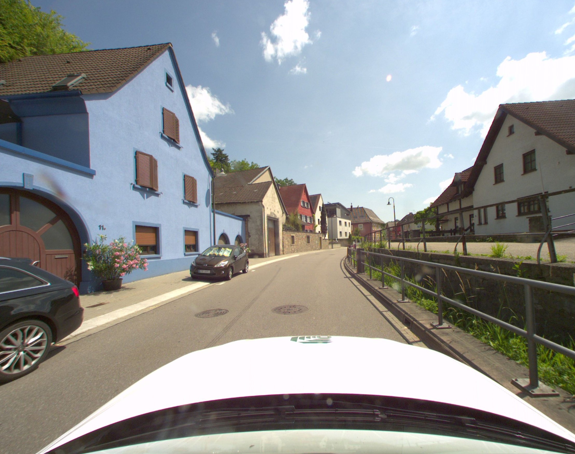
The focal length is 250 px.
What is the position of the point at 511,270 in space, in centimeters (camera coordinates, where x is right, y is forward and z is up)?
(363, 374, -69)

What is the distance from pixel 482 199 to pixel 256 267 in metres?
18.6

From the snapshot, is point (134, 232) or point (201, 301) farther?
point (134, 232)

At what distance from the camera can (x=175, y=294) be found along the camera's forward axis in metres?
7.96

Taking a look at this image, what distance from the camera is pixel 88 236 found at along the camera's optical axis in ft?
28.9

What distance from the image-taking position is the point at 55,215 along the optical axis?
359 inches

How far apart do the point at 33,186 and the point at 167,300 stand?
4583mm

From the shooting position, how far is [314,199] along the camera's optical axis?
5162 centimetres

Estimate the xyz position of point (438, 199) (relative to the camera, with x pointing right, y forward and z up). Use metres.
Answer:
(17.32, 27.65, 3.10)

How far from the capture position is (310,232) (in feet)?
128

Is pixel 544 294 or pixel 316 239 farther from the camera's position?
pixel 316 239

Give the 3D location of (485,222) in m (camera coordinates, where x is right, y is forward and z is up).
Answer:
(15.91, 18.90, 0.42)

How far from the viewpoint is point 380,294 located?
642 centimetres

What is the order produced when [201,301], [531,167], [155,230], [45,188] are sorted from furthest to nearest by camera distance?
[531,167], [155,230], [45,188], [201,301]

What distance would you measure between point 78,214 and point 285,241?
2308 centimetres

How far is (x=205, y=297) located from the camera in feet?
24.2

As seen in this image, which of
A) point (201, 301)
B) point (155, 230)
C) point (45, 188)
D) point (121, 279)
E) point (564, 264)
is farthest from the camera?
point (155, 230)

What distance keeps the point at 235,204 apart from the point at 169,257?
13.1 metres

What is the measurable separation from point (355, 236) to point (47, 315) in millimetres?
71122

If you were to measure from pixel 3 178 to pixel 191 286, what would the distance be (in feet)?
17.6

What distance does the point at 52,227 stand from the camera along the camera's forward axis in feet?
30.1

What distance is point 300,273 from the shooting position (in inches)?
485

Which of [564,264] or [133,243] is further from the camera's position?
[133,243]
